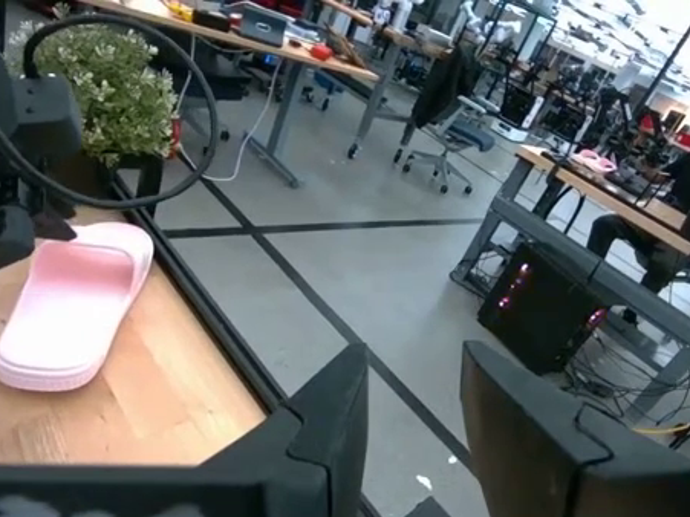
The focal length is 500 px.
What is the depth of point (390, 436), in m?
1.691
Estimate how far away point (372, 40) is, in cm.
374.1
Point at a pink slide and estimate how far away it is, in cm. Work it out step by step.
Pixel: (89, 269)
Endpoints: (23, 286), (118, 325)
Size in pixels = √((118 − 23)² + (325 − 286)²) = 103 px
Physical size ≈ 8.9 cm
Depth = focal length × physical size / size in pixels = 500 × 8.9 / 103 = 43.2 cm
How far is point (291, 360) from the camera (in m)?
1.799
